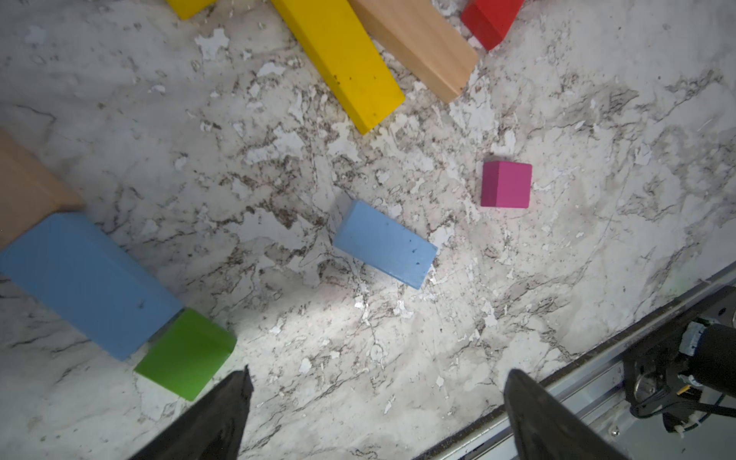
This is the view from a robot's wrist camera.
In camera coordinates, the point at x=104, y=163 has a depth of 122 millimetres.
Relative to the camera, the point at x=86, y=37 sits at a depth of 116 millimetres.
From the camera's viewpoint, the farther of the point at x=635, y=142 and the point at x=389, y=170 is the point at x=635, y=142.
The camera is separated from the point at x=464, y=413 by 207 millimetres.
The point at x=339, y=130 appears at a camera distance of 155 millimetres.
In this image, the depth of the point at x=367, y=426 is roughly 180 millimetres.
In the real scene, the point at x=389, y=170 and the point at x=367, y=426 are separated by 166 millimetres, point to point.
